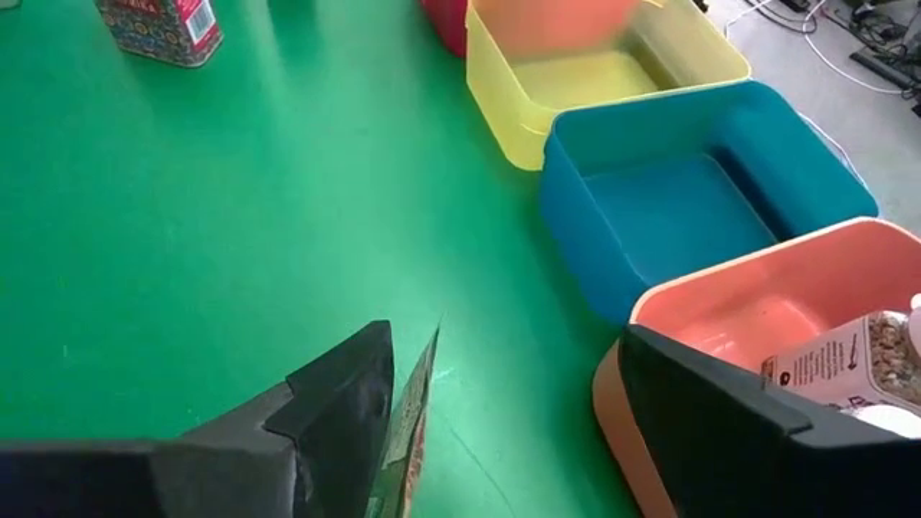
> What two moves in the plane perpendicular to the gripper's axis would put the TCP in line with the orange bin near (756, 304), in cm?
17.9 centimetres to the right and 7.8 centimetres down
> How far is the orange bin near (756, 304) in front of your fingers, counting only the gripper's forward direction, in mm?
roughly 181 millimetres
